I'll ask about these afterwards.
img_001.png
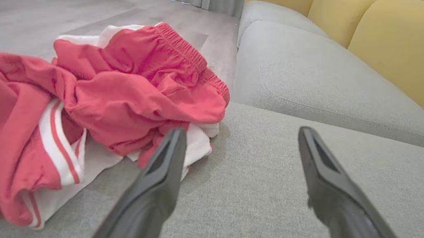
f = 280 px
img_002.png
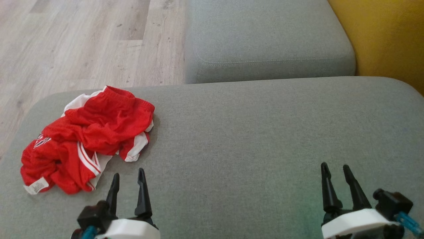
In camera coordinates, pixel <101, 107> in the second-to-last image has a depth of 10 inches.
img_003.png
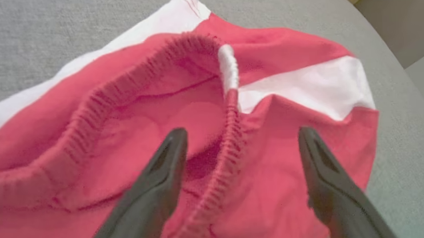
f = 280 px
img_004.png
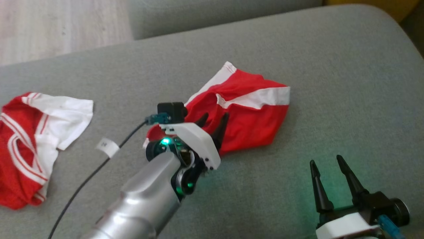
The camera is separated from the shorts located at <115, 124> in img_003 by 6 inches.
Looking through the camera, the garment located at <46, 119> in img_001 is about 10 inches away.
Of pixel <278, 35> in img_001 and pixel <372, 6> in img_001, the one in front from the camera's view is pixel <278, 35> in img_001.
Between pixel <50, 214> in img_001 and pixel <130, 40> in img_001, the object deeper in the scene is pixel <130, 40> in img_001.
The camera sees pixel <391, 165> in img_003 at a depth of 12 inches.
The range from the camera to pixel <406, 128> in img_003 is 13 inches.
